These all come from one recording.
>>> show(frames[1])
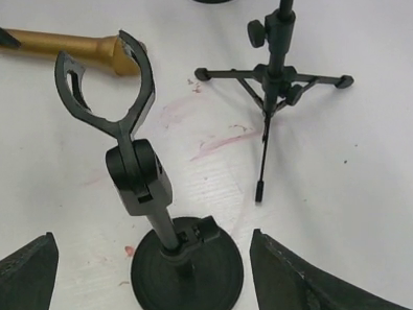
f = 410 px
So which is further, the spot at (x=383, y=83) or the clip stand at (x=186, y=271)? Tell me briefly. That would be the spot at (x=383, y=83).
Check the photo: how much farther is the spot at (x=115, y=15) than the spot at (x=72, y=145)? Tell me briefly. Close to 81 millimeters.
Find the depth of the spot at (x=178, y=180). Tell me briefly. About 464 millimeters.
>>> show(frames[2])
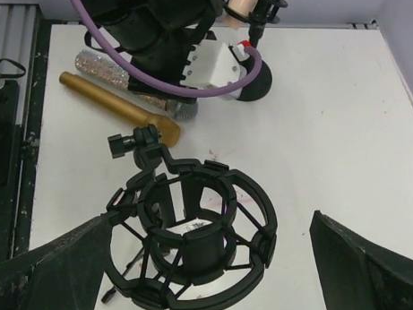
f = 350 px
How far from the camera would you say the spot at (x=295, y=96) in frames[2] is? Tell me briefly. About 683 millimeters from the camera.
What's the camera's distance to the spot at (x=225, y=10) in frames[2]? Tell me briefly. 487 millimeters, roughly.
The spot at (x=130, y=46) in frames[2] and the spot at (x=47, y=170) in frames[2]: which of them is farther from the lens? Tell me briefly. The spot at (x=47, y=170) in frames[2] is deeper.
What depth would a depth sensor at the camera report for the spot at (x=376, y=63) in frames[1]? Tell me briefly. Looks like 512 millimeters.
